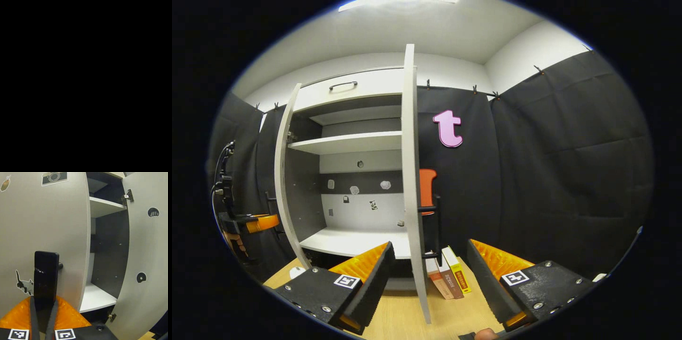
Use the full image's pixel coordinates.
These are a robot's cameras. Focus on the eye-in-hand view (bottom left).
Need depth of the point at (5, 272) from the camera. Somewhere near 120 millimeters.
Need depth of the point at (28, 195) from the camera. Somewhere near 102 millimeters.
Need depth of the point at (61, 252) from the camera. Somewhere near 112 millimeters.
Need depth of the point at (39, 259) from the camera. Somewhere near 105 millimeters.
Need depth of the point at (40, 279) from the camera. Somewhere near 107 millimeters.
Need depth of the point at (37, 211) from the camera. Somewhere near 106 millimeters.
